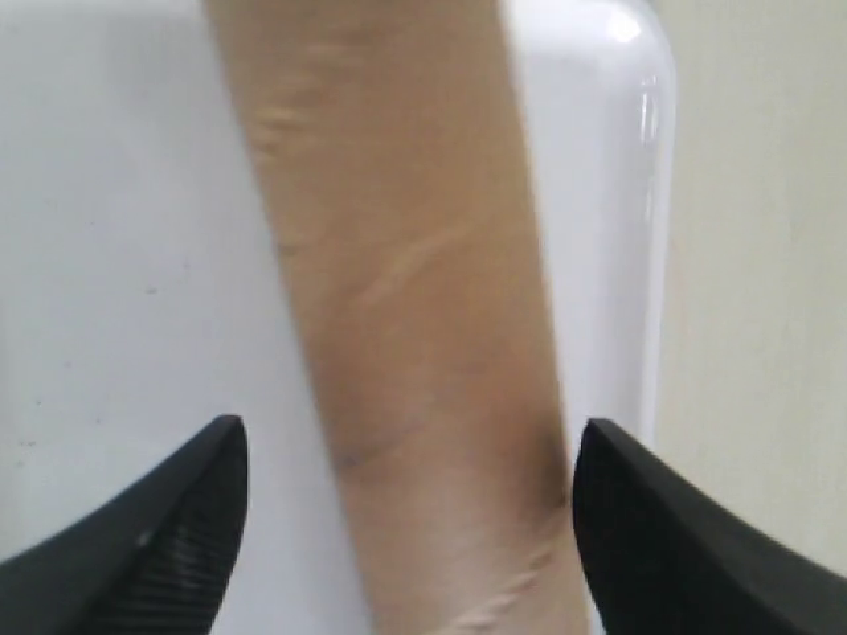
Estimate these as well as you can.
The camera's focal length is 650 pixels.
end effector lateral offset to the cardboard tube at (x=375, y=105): Left: 9 mm
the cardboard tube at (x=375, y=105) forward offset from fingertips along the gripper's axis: 52 mm
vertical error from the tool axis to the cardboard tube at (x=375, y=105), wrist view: Up: 59 mm
